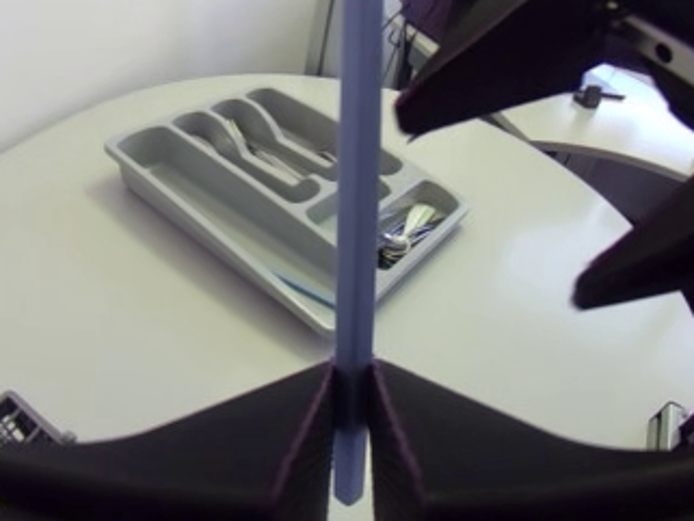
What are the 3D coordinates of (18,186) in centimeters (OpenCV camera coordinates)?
(-41.9, -9.1, 51.9)

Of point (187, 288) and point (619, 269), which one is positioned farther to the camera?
point (187, 288)

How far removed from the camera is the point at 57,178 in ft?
1.782

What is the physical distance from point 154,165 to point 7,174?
213 millimetres

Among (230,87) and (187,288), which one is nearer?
(187,288)

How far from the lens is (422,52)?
1.220 meters

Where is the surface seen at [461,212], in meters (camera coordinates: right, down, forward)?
(0.137, -0.057, 0.574)

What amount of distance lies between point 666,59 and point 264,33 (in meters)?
1.068

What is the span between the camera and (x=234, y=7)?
905mm

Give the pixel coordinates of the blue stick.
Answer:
[355, 156]

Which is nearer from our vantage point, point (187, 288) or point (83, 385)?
point (83, 385)

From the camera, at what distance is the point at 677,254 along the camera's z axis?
7.5 cm

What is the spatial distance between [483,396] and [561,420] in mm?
82

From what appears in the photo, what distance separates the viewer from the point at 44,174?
545mm

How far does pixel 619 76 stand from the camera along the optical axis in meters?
1.513

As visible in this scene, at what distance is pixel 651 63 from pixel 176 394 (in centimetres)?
38.1

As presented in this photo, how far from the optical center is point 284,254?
1.680ft

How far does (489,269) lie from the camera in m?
0.558
